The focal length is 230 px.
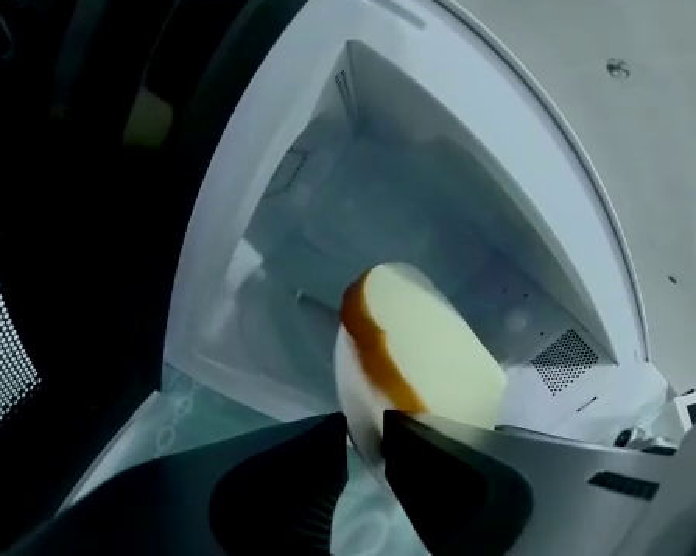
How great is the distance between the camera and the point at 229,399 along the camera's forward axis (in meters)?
0.141

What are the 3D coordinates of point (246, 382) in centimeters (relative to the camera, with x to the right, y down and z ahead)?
(-6.6, 6.6, 13.7)

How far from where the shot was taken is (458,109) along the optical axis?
0.083 metres

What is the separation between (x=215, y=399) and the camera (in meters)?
0.135

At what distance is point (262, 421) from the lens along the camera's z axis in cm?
14.2

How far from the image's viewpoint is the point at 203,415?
12.4cm

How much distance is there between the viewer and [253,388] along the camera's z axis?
0.455ft

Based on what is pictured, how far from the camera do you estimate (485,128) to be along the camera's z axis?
0.283 feet

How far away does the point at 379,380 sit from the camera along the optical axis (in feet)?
0.345

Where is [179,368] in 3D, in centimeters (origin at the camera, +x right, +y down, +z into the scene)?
(-10.8, 5.5, 12.6)

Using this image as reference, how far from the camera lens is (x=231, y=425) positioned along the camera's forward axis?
0.425 feet

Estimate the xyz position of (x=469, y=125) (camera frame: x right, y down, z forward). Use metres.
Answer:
(0.051, -0.067, 0.086)
